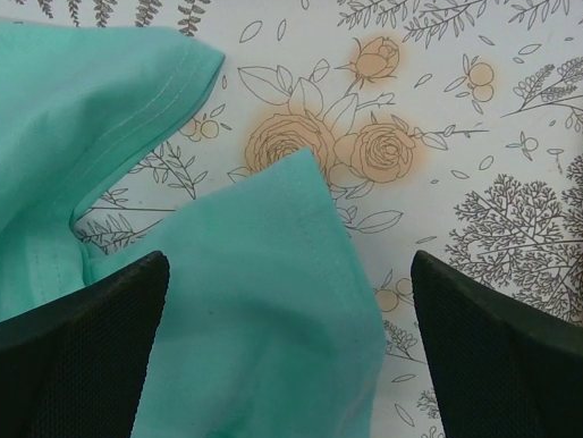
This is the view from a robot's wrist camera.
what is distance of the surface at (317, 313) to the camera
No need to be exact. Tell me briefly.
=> Close to 184 millimetres.
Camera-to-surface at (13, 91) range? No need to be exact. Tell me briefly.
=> Looks like 176 millimetres.
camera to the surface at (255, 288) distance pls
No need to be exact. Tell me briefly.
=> 183 millimetres, roughly.
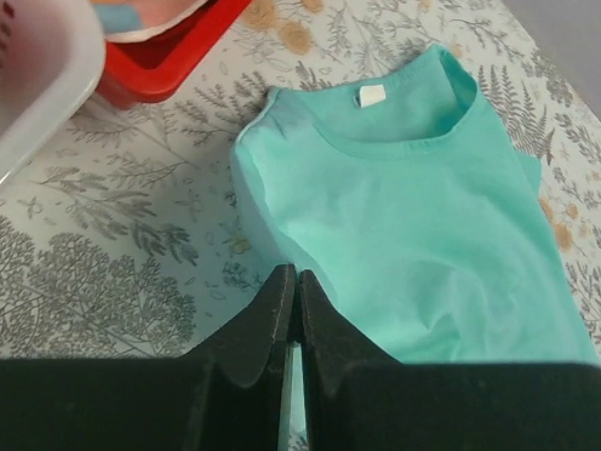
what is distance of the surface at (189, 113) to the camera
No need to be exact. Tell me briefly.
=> Close to 329 millimetres.
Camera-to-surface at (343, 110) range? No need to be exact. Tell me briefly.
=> Looks like 382 millimetres.
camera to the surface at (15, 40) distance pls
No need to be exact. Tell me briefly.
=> 226 millimetres, roughly.
